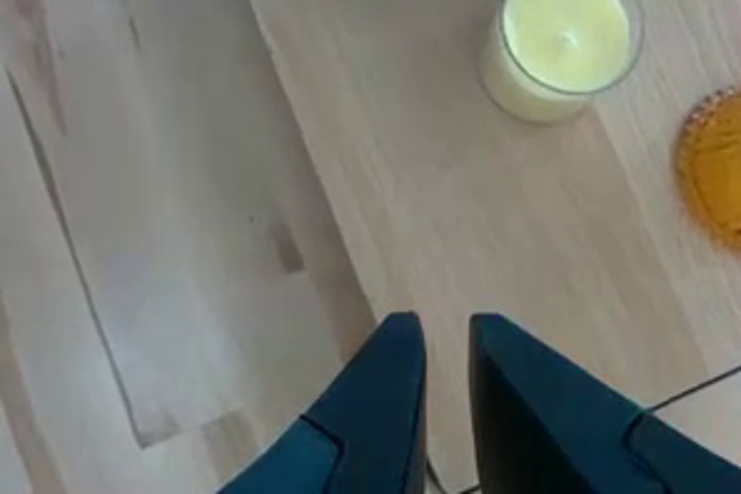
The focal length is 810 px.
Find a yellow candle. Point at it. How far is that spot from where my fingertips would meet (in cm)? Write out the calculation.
Where the fingertips would meet: pixel (463, 355), depth ≈ 10.9 cm
Yellow candle: pixel (565, 36), depth ≈ 28.1 cm
Forward = object depth − fingertip depth = 28.1 − 10.9 = 17.2 cm
Right of the fingertips ≈ 5.2 cm
Down from the fingertips ≈ -8.1 cm
Distance = √(forward² + right² + down²) = √(17.2² + 5.2² + (-8.1)²) = 19.7 cm
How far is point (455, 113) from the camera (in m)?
0.310
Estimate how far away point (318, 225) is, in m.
0.344
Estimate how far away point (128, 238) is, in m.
0.335
